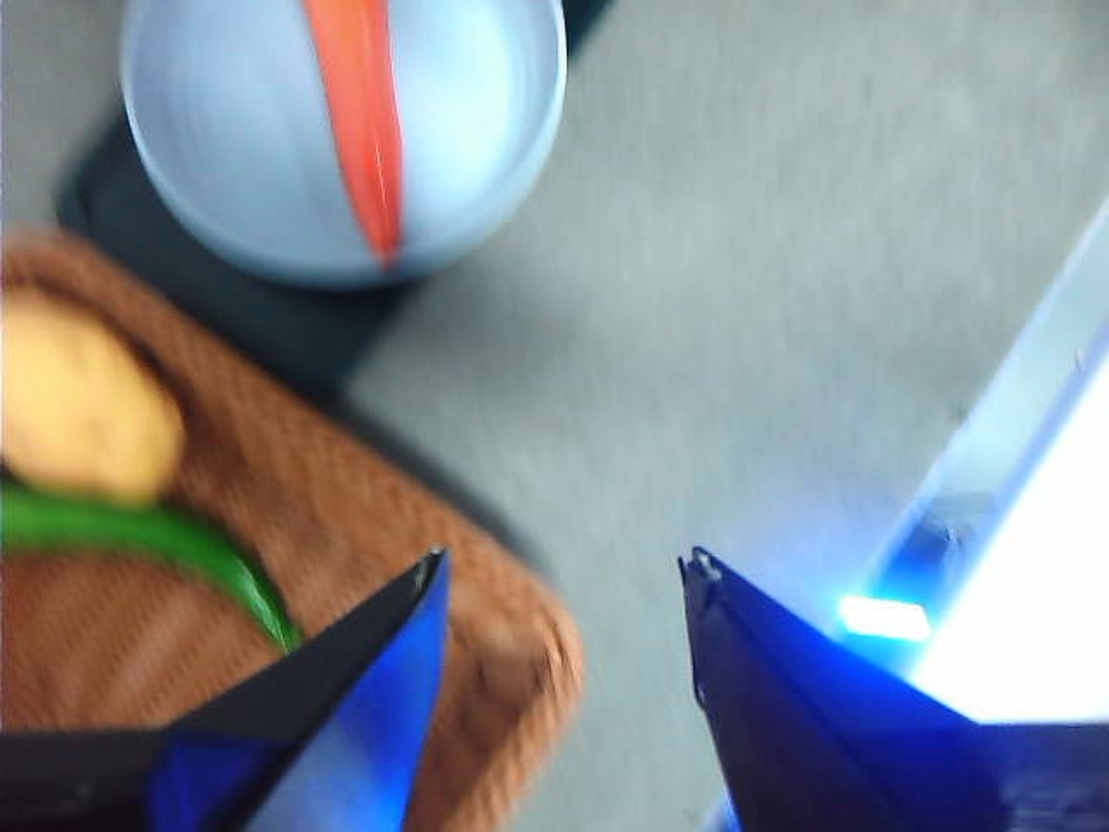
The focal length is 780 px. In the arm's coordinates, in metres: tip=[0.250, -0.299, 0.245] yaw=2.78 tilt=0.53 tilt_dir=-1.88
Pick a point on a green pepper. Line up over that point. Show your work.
Green pepper: at (40, 520)
Spot straight below the gripper: (586, 564)
Offset right in the picture ≈ -0.225 m
Offset up in the picture ≈ 0.021 m
Picture right, in the arm's axes = (cos(yaw), sin(yaw)) = (cos(2.78), sin(2.78)) = (-0.935, 0.354)
Picture up, in the arm's axes = (-sin(yaw), cos(yaw)) = (-0.354, -0.935)
Move = offset right × picture right + offset up × picture up = -0.225 × (-0.935, 0.354) + 0.021 × (-0.354, -0.935) = (0.203, -0.099) m
New position = tip + move = (0.250, -0.299) + (0.203, -0.099) = (0.453, -0.398) m
Distance to move = √(0.203² + (-0.099)²) = 0.226 m
Lined up before moving (within 0.02 m)? 0.226 ≥ 0.02, so no
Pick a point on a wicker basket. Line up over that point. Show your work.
Wicker basket: at (113, 642)
Spot straight below the gripper: (586, 564)
Offset right in the picture ≈ -0.210 m
Offset up in the picture ≈ -0.031 m
Picture right, in the arm's axes = (cos(yaw), sin(yaw)) = (cos(2.78), sin(2.78)) = (-0.935, 0.354)
Picture up, in the arm's axes = (-sin(yaw), cos(yaw)) = (-0.354, -0.935)
Move = offset right × picture right + offset up × picture up = -0.210 × (-0.935, 0.354) + (-0.031) × (-0.354, -0.935) = (0.207, -0.045) m
New position = tip + move = (0.250, -0.299) + (0.207, -0.045) = (0.457, -0.344) m
Distance to move = √(0.207² + (-0.045)²) = 0.212 m
Lined up before moving (within 0.02 m)? 0.212 ≥ 0.02, so no
